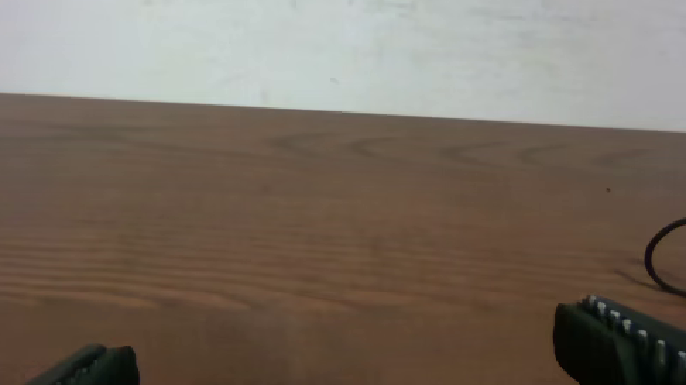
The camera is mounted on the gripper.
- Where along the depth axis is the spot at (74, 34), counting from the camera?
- around 0.547 m
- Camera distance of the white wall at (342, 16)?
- around 0.542 m
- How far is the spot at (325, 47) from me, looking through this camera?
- around 0.560 m
